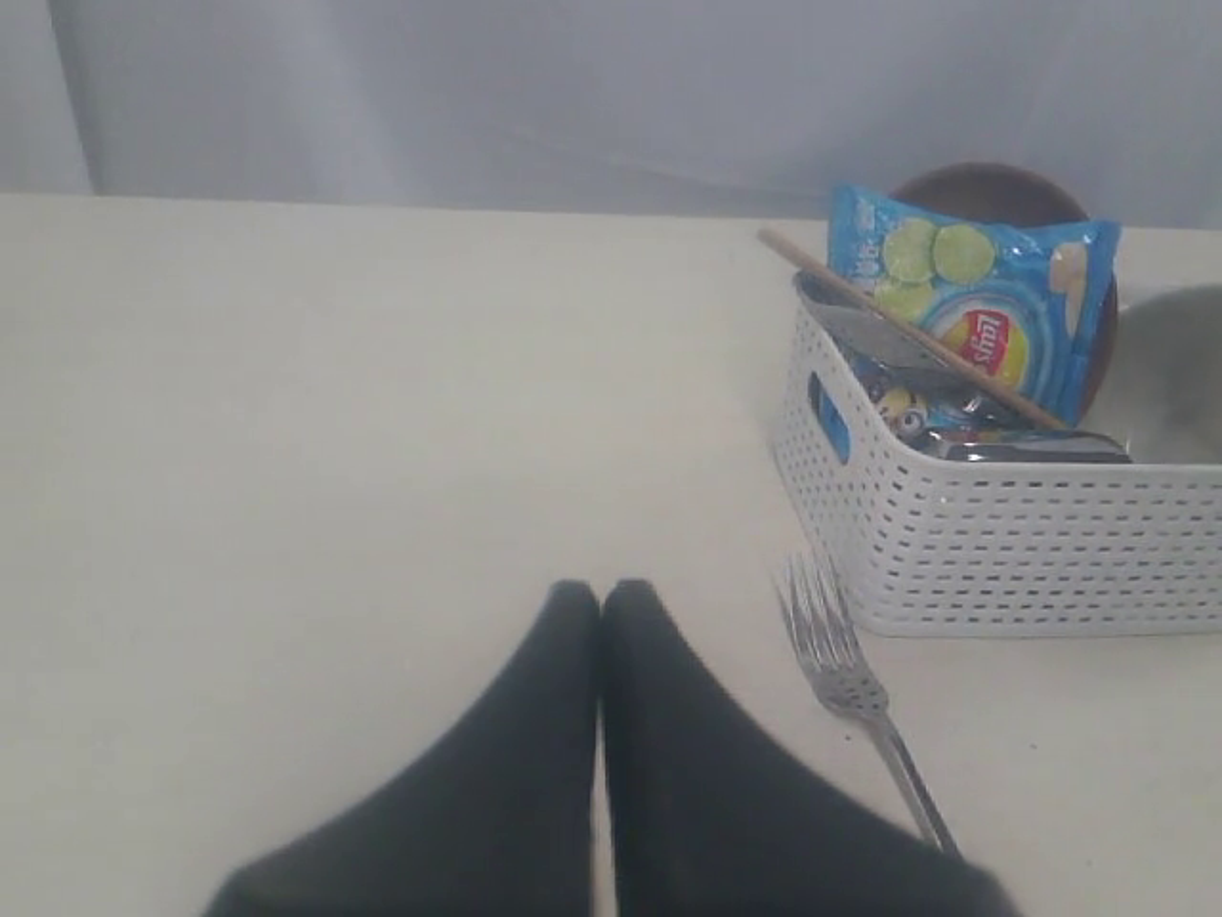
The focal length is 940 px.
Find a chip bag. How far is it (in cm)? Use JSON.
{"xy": [1012, 297], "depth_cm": 39.4}
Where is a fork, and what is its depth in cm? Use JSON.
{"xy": [829, 654], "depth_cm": 35.7}
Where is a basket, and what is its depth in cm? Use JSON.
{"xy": [948, 549], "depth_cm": 34.0}
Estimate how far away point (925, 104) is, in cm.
70.5
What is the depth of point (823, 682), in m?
0.346
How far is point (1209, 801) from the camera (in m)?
0.324
